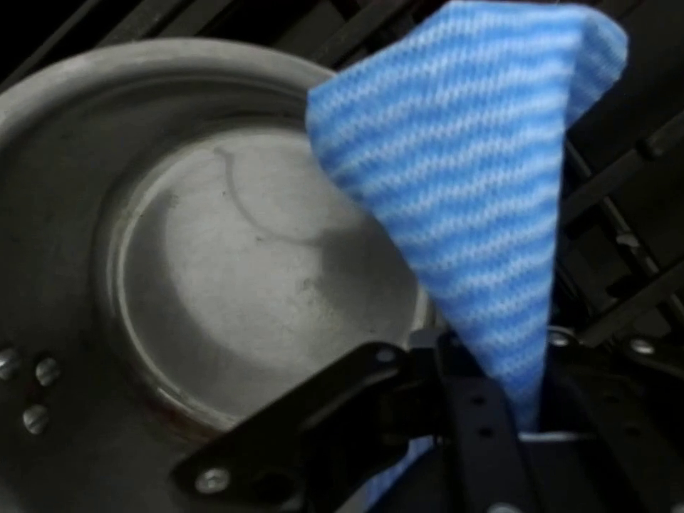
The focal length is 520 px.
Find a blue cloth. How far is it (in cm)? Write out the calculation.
Pixel: (458, 157)
Edge pixels: (318, 160), (558, 219)
Size in the image = sqrt((558 - 318)^2 + (219 - 160)^2) = 247 px
Physical size: about 5.4 cm
Distance from the camera = focal length * physical size / size in the image = 520 * 5.4 / 247 = 11.4 cm
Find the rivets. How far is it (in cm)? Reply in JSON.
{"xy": [47, 370], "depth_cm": 16.5}
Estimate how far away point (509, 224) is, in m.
0.110
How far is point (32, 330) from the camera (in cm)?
16.2
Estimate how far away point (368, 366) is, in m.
0.115
